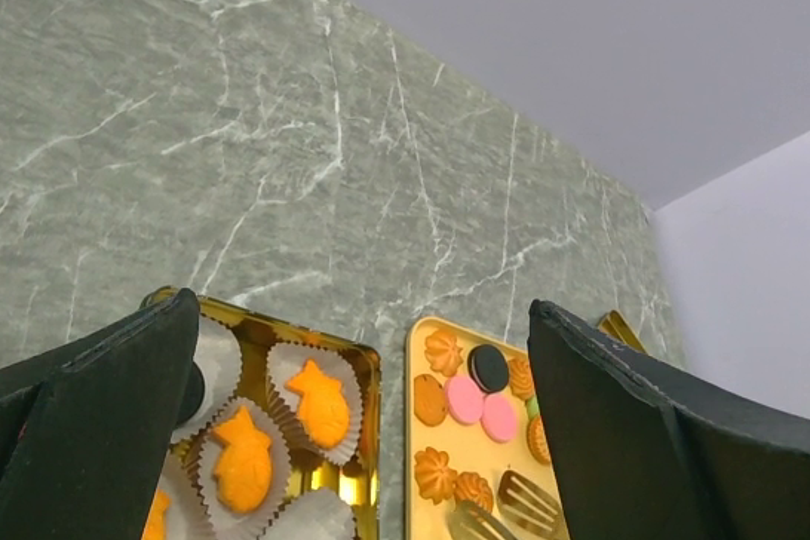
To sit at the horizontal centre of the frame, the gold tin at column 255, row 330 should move right.
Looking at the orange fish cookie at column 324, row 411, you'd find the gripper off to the right in this shot.
